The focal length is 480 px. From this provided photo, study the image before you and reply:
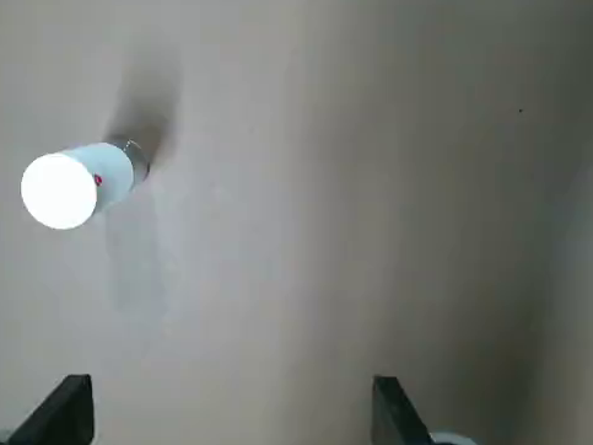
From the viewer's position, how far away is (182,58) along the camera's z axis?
0.509 metres

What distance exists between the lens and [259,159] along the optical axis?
539 mm

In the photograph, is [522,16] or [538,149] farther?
[538,149]

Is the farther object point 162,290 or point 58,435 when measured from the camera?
point 162,290

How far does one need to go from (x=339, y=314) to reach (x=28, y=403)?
41.5cm

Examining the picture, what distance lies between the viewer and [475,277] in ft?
1.946

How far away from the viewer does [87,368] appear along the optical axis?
580 mm

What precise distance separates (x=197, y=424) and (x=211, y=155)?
0.349 metres

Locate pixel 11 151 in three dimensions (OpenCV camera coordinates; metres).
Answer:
(-0.322, -0.080, 0.514)

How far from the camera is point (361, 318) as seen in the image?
0.594 metres

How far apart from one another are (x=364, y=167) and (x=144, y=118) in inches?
9.96

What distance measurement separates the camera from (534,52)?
537 mm

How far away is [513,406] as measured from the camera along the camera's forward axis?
63.8 centimetres

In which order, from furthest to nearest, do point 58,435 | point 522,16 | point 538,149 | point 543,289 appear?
1. point 543,289
2. point 538,149
3. point 522,16
4. point 58,435

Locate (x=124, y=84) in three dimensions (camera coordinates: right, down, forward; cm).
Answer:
(-18.8, -15.1, 50.9)

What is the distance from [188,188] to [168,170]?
3.0 cm

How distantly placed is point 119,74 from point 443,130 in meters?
0.364

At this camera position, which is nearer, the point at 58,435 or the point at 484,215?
the point at 58,435

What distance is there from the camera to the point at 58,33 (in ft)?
1.613

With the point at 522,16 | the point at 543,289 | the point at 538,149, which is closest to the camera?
the point at 522,16

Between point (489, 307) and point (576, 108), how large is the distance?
0.818 feet

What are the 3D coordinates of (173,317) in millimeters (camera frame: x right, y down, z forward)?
(-151, 117, 574)

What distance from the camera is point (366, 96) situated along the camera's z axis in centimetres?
53.4
